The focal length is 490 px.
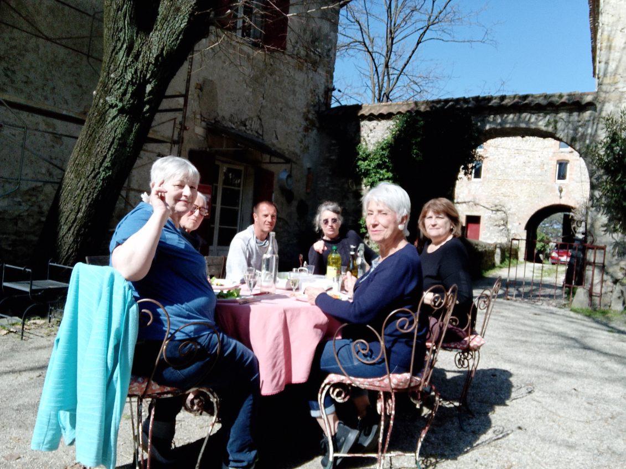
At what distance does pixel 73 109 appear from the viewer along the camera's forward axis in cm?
664

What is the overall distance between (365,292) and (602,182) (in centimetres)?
796

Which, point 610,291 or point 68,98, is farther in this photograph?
point 610,291

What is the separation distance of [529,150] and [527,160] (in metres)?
0.53

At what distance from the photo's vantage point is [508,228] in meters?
26.1

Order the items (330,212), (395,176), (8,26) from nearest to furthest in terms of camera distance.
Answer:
(330,212)
(8,26)
(395,176)

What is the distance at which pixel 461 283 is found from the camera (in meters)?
3.24

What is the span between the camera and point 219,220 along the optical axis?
9.34 m

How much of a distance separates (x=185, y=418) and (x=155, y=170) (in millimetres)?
1690

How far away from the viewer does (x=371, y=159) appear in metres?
10.8

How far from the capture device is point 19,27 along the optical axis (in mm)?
5957

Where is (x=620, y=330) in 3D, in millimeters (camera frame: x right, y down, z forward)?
(4368, 1363, 7008)

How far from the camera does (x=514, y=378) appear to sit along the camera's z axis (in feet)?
14.5

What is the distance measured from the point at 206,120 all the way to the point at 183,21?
3719 millimetres

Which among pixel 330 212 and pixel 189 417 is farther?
pixel 330 212

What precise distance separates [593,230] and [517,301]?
183 cm

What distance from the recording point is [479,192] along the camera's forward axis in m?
27.2

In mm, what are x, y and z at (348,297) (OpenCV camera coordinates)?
(205, 364, 2857)

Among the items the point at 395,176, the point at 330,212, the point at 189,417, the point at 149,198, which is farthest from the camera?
the point at 395,176

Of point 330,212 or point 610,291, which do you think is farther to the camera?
point 610,291

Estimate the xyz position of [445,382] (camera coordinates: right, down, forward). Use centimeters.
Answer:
(112, 125, 416)

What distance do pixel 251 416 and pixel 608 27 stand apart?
383 inches

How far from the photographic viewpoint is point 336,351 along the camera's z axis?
2475 mm
